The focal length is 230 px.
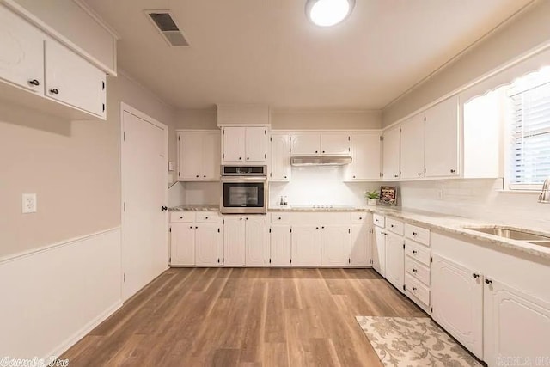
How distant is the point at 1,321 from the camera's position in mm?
1384

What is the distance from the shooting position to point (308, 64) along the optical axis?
7.82 ft

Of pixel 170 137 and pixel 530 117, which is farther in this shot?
pixel 170 137

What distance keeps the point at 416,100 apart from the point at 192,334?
361cm

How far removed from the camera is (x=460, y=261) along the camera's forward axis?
181 cm

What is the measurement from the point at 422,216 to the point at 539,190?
0.94 m

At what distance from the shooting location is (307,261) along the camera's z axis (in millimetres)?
3518

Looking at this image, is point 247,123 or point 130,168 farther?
point 247,123

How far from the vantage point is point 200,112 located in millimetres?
3910

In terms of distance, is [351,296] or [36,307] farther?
[351,296]

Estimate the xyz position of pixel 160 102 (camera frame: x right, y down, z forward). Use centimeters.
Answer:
(-168, -118, 337)

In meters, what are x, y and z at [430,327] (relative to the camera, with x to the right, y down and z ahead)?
(1.40, 1.30, 2.07)

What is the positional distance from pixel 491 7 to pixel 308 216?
109 inches

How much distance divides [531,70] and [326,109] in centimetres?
248

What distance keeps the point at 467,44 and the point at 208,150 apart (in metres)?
3.42

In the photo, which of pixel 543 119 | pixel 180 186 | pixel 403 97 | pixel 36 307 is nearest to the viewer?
pixel 36 307

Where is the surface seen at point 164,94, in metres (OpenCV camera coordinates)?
(-1.54, -1.25, 3.21)

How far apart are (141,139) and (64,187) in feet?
4.01

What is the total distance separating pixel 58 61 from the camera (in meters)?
1.42

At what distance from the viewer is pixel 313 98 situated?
11.0 feet

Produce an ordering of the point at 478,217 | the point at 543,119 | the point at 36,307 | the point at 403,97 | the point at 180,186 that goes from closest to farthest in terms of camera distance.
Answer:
the point at 36,307 < the point at 543,119 < the point at 478,217 < the point at 403,97 < the point at 180,186

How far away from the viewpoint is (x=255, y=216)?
3.54 metres

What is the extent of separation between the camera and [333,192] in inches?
162
